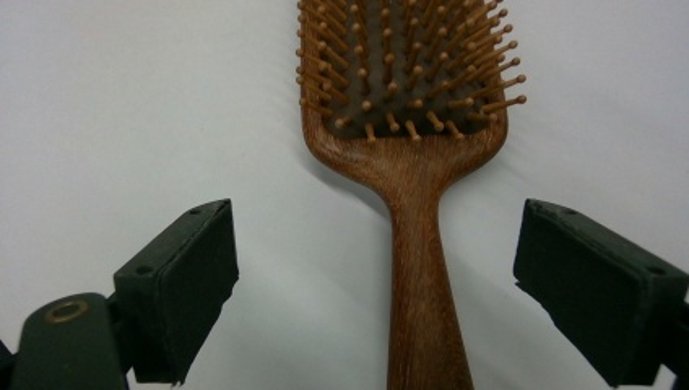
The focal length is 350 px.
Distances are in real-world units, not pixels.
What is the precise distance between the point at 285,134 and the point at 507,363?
125 millimetres

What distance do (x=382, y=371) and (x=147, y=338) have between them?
88mm

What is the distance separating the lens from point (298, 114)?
15.9 cm

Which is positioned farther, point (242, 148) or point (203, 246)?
point (242, 148)

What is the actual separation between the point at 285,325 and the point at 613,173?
14.9 cm

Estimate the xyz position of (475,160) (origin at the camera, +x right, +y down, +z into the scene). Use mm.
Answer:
(51, -13, 137)

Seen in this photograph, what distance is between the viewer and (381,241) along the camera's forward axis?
14.1cm

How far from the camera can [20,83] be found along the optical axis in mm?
165

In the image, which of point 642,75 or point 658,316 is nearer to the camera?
point 658,316

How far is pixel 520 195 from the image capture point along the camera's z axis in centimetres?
14.6

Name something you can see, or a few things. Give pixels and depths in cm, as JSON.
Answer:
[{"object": "hairbrush handle", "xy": [418, 268], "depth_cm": 11.9}]

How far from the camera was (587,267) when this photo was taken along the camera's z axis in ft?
0.236

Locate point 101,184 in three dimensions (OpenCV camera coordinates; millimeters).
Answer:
(-103, -4, 149)

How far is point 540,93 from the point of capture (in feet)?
0.529

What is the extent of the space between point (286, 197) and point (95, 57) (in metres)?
0.120

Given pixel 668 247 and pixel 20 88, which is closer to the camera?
pixel 668 247

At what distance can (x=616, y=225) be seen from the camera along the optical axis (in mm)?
142

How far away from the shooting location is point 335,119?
13.2 cm
